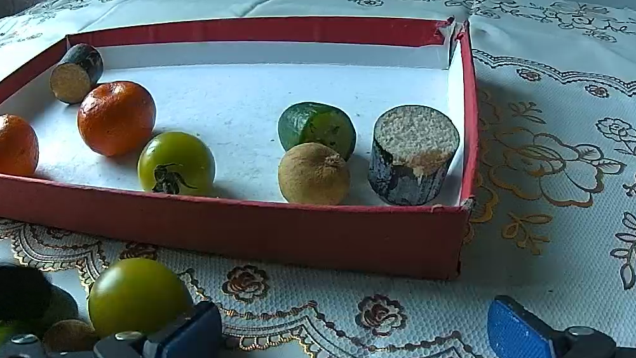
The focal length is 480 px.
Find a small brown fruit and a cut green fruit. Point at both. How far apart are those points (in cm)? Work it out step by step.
Small brown fruit: pixel (312, 171), depth ≈ 18.9 cm
Cut green fruit: pixel (304, 122), depth ≈ 21.2 cm
Gap across the image ≈ 2.4 cm
Depth gap = 21.2 - 18.9 = 2.3 cm
Total distance = √(gap across the image² + depth gap²) = √(2.4² + 2.3²) = 3.3 cm
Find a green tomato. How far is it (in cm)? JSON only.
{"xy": [177, 163], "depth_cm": 18.9}
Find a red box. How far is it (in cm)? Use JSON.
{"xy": [347, 237], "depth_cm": 16.2}
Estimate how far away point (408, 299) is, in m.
0.168
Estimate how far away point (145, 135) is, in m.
0.240
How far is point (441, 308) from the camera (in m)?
0.164
